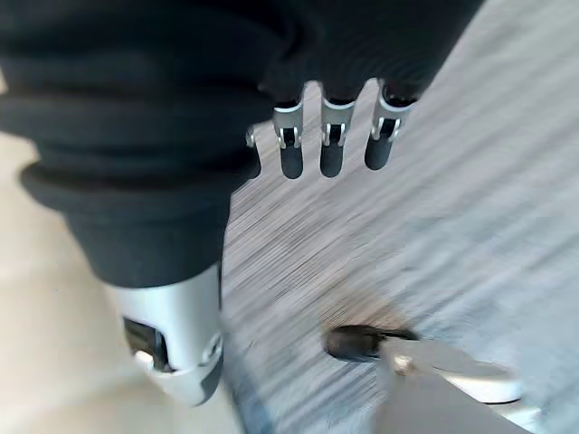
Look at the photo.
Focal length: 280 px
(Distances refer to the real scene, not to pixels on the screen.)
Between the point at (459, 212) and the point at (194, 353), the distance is 62.0 centimetres.
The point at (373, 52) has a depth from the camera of 6.7 centimetres.
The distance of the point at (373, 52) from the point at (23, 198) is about 54.7 centimetres.
